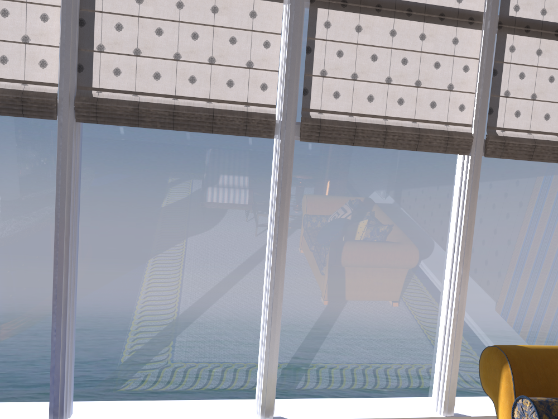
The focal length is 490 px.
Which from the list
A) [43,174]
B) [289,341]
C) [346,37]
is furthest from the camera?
[289,341]

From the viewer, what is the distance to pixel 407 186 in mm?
27010

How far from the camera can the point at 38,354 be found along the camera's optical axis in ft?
72.5

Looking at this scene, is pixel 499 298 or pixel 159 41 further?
pixel 499 298

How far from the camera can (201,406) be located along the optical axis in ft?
22.3

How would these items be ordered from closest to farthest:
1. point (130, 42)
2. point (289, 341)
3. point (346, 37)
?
point (130, 42)
point (346, 37)
point (289, 341)

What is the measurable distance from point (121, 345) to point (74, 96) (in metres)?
22.1

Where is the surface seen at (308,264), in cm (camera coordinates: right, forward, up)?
(153, 2570, -286)

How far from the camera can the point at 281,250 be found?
12.0ft

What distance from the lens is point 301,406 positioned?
8216 mm

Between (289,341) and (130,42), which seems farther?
(289,341)

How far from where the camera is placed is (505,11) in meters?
3.78

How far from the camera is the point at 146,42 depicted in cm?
340

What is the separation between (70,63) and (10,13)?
472 mm

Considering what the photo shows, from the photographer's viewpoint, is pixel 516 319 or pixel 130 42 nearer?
pixel 130 42

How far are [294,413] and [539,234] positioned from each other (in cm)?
2271

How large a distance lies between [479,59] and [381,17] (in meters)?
0.84

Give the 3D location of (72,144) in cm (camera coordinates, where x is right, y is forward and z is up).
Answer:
(-139, 337, 43)

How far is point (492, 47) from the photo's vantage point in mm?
3770

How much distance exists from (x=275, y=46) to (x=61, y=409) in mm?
2987

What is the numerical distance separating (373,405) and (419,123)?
277 inches

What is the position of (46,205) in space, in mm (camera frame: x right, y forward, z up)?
(-10632, 22867, 189)

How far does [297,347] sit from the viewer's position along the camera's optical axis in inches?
992
